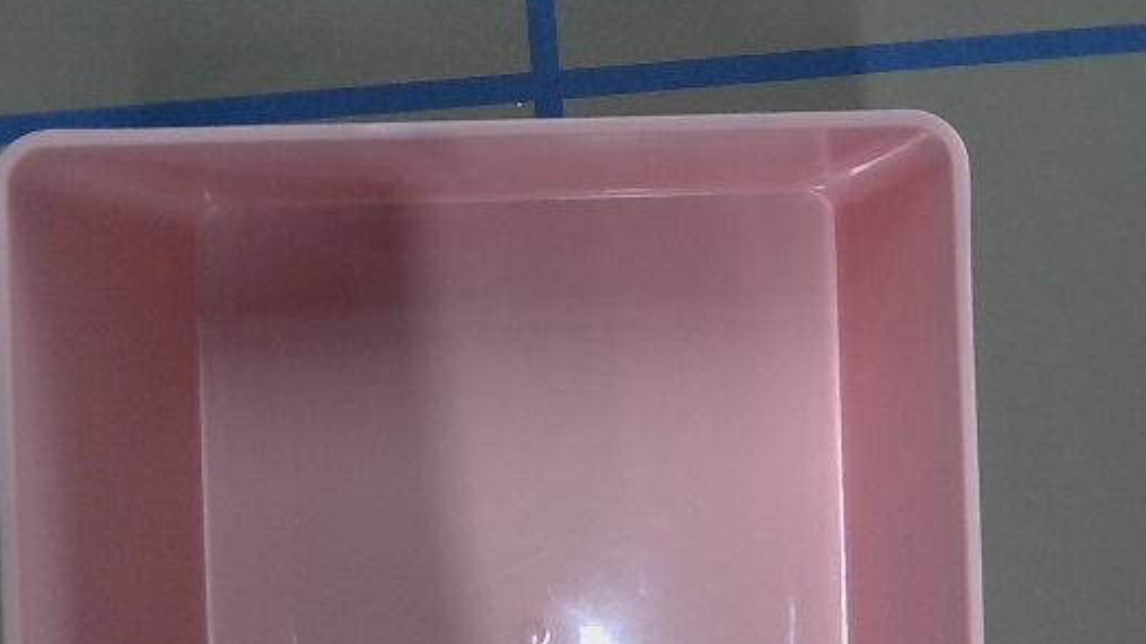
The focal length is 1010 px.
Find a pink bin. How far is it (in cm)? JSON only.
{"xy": [516, 465], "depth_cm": 35.5}
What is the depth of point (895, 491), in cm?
31.2
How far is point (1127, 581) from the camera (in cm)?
36.6
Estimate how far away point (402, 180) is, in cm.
31.8
